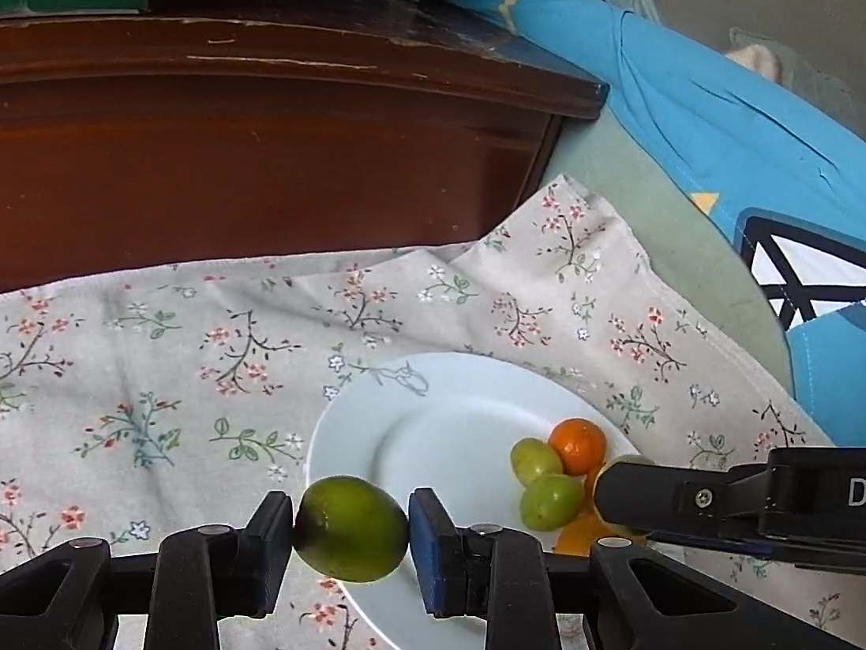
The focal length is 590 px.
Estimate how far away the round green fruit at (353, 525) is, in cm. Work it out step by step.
True size ~ 2.7 cm
Opposite edges: (336, 579), (368, 481)
Size in the image = sqrt((368 - 336)**2 + (579 - 481)**2) = 103 px
Depth = focal length * true size / size in the image = 590 * 2.7 / 103 = 15.5 cm
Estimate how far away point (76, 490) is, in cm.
23.7
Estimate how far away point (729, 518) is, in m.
0.126
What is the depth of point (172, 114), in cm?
27.8
